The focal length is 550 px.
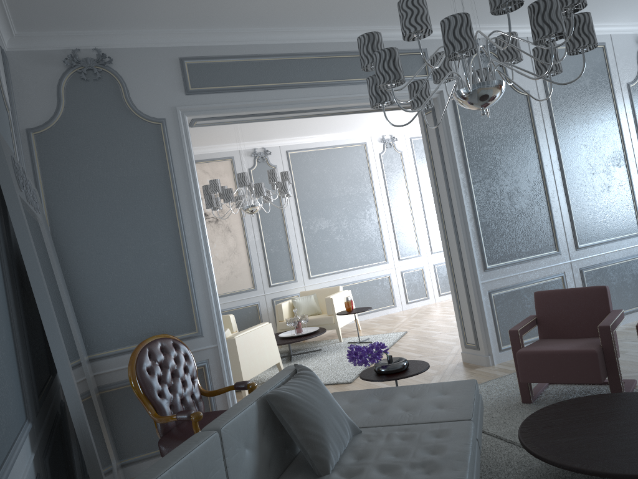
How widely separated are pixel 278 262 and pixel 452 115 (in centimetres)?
381

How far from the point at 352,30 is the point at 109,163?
2026mm

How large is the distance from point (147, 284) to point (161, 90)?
1272 mm

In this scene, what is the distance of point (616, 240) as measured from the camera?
5.01 metres

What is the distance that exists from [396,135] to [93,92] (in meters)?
5.71

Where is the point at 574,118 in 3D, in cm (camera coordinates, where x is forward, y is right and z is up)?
(497, 230, 100)

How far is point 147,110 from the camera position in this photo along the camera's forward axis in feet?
11.8

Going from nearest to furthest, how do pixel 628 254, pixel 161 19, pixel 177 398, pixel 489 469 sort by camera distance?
pixel 489 469
pixel 177 398
pixel 161 19
pixel 628 254

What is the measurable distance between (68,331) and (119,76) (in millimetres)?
1720

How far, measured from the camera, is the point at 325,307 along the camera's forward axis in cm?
717

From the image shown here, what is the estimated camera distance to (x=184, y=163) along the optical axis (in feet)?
11.9

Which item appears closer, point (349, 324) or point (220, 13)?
point (220, 13)

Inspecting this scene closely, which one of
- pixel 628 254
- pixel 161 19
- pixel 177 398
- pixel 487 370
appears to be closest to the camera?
pixel 177 398

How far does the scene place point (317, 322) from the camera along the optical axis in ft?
21.9

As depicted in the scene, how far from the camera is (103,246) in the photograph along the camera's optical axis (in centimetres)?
341

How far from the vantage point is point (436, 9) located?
4.08 meters

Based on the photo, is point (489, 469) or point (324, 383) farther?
point (324, 383)

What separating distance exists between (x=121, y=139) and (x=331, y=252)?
473 cm

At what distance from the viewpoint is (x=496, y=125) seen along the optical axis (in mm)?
4633

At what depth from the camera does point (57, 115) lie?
337 cm

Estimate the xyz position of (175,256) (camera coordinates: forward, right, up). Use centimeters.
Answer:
(357, -93, -17)

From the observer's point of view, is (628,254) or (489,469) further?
(628,254)

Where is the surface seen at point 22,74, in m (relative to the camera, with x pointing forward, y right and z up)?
(3.33, -1.79, 0.94)
